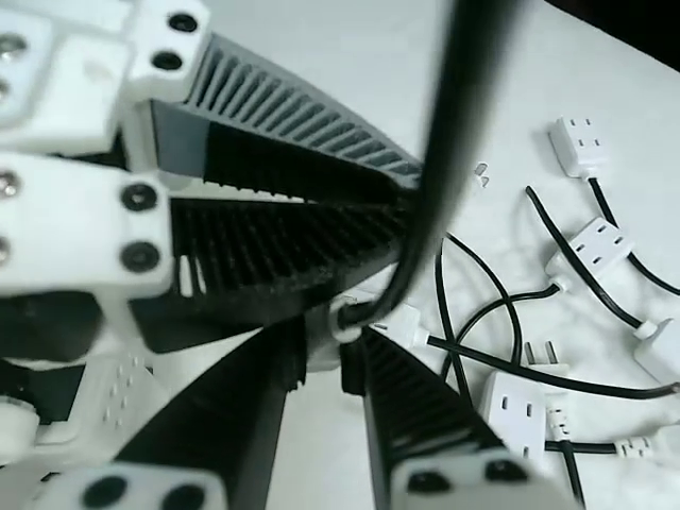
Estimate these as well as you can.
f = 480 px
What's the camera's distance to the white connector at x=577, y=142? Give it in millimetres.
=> Looking through the camera, the white connector at x=577, y=142 is about 359mm away.
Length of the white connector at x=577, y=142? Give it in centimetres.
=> The real-world length of the white connector at x=577, y=142 comes to approximately 5.0cm.
